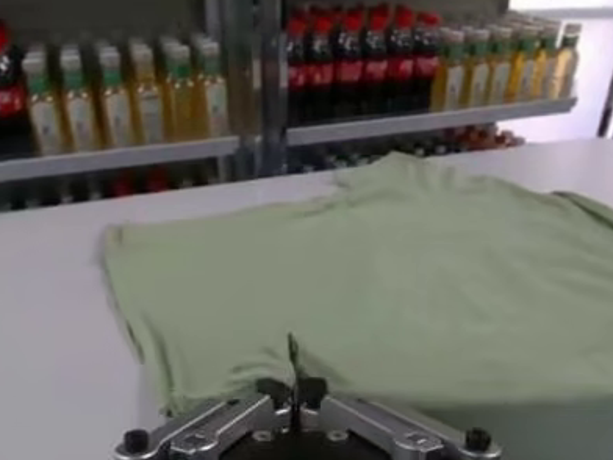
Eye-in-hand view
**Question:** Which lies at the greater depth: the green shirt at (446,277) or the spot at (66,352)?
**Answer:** Between the green shirt at (446,277) and the spot at (66,352), the greater distance from the camera belongs to the green shirt at (446,277).

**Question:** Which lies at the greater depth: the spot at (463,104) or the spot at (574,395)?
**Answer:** Between the spot at (463,104) and the spot at (574,395), the greater distance from the camera belongs to the spot at (463,104).

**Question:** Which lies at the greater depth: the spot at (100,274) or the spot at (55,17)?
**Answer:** Between the spot at (100,274) and the spot at (55,17), the greater distance from the camera belongs to the spot at (55,17).

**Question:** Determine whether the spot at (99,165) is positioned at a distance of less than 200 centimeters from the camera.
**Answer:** Yes

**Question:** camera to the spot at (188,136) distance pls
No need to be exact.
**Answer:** The range from the camera to the spot at (188,136) is 115 centimeters.

